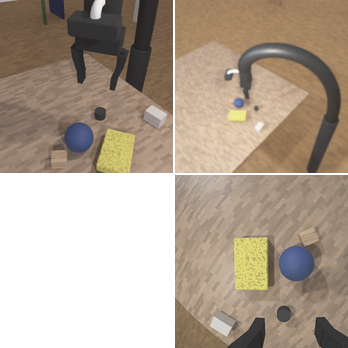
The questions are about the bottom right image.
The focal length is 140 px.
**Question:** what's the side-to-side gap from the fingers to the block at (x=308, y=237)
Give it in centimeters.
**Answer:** Right by 4 cm

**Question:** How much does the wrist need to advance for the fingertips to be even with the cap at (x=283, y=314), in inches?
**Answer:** 5 in

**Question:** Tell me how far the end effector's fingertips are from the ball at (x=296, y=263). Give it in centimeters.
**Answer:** 10 cm

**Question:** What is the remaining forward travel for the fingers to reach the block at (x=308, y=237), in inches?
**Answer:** 5 in

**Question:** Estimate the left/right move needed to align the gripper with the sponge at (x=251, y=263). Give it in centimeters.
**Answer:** Left by 7 cm

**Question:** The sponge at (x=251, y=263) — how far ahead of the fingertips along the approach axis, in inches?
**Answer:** 4 in

